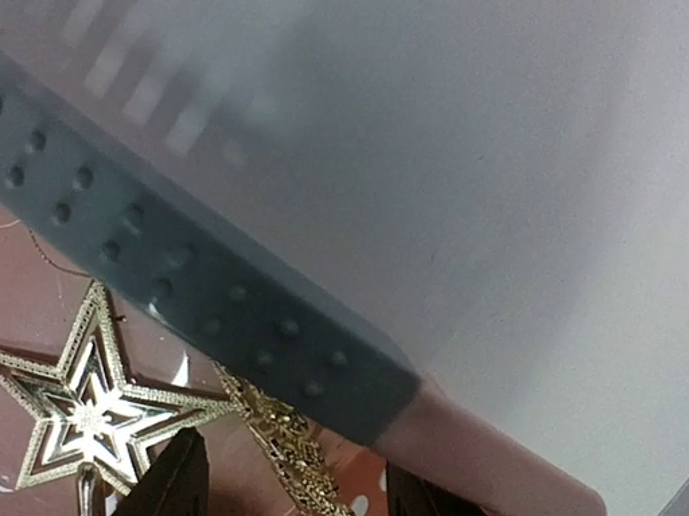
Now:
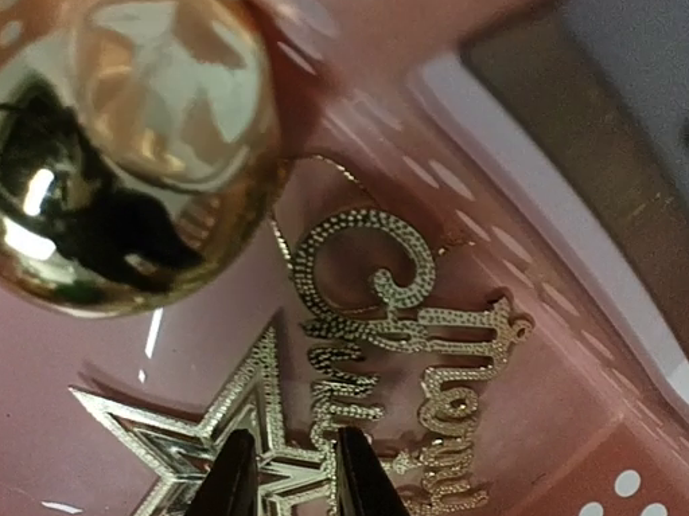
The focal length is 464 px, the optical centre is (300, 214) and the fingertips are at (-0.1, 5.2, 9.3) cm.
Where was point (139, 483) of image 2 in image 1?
[23, 428]
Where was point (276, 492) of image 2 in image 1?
[129, 432]
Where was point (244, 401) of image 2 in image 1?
[87, 341]
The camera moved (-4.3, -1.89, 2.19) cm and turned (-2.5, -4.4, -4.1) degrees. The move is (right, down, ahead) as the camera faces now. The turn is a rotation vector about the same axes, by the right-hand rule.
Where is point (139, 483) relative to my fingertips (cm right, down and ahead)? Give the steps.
Match in image 1: (23, 428)
Lens distortion: significant, but it mostly cancels in the depth
Corrected for the turn = (23, 428) rotated by (2.5, 4.4, 4.1) degrees = (61, 378)
Disparity in y = 378 - 483 = -105 px
Pixels from centre = 378 - 214 = 164 px
Depth = (focal length * move down - pixels from centre * move ahead) / disparity = (464 * (-1.89) - 164 * 2.19) / (-105) = (-876.96 - 359.16) / (-105) = -1236.12 / (-105) = 11.8 cm
Right of the camera ≈ -4.9 cm
Down from the camera ≈ 8.1 cm
From the fingertips = (right, down, depth) - fingertips = (-4.9, 8.1, 11.8) - (-0.1, 5.2, 9.3) = (-4.8, 2.9, 2.5) cm
Would the fingertips close on that exact spot? no
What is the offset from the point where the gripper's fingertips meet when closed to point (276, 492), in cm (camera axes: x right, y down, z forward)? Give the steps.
Match in image 1: (129, 432)
Lens distortion: too large to triangulate
Estimated depth ≈ 11.7 cm
Right of the camera ≈ -0.7 cm
Down from the camera ≈ 8.0 cm
From the fingertips = (right, down, depth) - fingertips = (-0.7, 8.0, 11.7) - (-0.1, 5.2, 9.3) = (-0.6, 2.8, 2.4) cm
Would the fingertips close on that exact spot? no
